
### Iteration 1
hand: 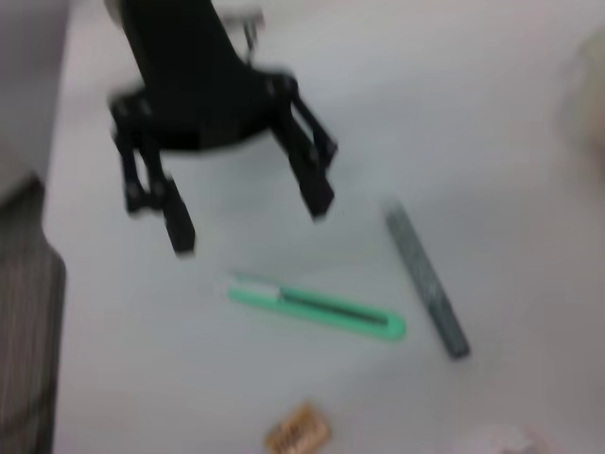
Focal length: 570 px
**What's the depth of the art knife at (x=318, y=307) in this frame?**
35.9 centimeters.

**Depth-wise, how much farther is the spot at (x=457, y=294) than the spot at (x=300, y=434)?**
4.8 centimeters.

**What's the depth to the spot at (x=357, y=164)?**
44.4 centimeters.


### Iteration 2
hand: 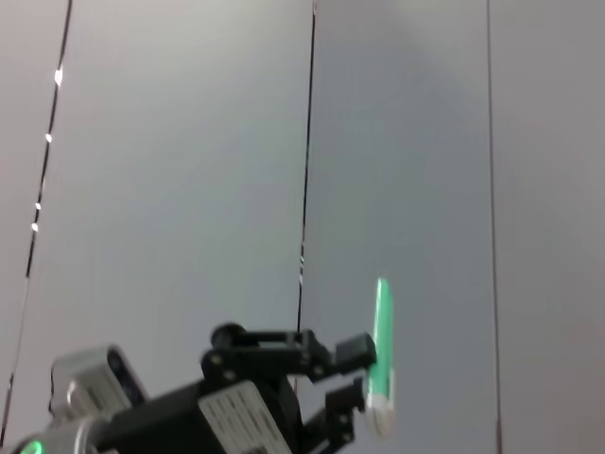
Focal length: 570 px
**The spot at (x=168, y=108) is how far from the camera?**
89.1 centimeters.


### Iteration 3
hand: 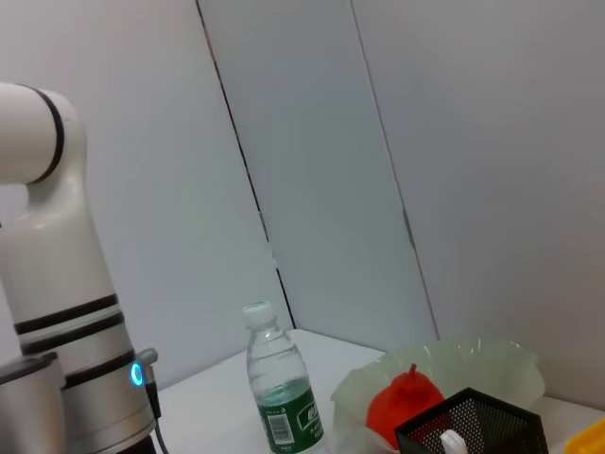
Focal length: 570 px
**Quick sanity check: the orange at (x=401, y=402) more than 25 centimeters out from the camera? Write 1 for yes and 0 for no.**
1

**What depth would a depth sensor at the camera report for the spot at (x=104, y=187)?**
92.1 centimeters.

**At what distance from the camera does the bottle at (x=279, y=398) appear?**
57.7 centimeters.

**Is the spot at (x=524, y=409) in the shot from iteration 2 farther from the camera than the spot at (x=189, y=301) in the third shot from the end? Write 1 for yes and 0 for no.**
1

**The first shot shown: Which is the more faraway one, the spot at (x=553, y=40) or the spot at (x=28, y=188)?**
The spot at (x=28, y=188).

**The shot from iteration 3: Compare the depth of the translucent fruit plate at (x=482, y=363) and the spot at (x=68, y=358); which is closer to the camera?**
The spot at (x=68, y=358).

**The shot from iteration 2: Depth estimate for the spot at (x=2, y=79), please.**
77.2 centimeters.

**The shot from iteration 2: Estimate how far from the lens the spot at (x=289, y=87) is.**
101.8 centimeters.

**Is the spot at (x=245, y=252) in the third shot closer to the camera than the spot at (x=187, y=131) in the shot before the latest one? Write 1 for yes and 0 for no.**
0

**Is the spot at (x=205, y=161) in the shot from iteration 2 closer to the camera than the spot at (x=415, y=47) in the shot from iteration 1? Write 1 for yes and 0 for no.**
0

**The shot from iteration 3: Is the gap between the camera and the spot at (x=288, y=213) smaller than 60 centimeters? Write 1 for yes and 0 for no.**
0

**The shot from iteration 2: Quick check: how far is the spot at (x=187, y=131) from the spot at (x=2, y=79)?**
25.9 centimeters.

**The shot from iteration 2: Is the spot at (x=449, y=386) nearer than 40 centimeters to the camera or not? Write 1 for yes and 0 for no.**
0

